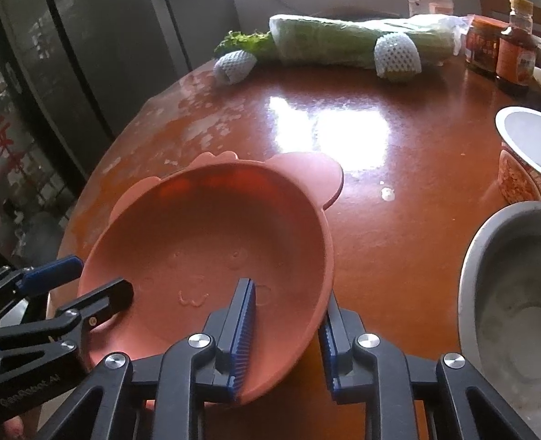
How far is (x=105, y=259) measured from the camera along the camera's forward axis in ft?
0.537

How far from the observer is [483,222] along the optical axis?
16.4 cm

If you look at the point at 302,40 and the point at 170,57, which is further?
the point at 170,57

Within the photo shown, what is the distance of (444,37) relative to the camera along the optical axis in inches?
11.00

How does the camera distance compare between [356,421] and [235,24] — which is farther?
[235,24]

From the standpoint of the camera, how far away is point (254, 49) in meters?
0.400

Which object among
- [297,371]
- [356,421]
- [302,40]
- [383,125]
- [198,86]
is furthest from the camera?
[198,86]

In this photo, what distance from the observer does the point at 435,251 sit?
16.1 cm

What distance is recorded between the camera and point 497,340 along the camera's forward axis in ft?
0.360

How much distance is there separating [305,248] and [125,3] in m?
0.995

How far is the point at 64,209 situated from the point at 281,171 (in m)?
1.860

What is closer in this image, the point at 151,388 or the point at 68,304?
the point at 151,388

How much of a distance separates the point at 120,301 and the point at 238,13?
1.479m

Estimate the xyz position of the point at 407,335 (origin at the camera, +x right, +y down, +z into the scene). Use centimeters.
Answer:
(7.4, 6.4, 13.3)

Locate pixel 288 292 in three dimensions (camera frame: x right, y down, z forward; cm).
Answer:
(0.8, 3.4, 13.0)

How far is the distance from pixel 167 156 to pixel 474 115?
365 mm

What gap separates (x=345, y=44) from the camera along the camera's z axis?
339 mm

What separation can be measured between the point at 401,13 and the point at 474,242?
141.4 cm

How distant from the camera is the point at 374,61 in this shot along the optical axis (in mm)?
345

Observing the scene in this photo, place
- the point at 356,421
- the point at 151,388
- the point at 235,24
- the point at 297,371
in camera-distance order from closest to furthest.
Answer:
the point at 151,388, the point at 356,421, the point at 297,371, the point at 235,24

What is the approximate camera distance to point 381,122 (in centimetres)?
26.5

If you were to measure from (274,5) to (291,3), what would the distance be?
84 millimetres

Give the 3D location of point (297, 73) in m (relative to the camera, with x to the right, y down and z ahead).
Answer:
(0.039, -0.229, 0.397)
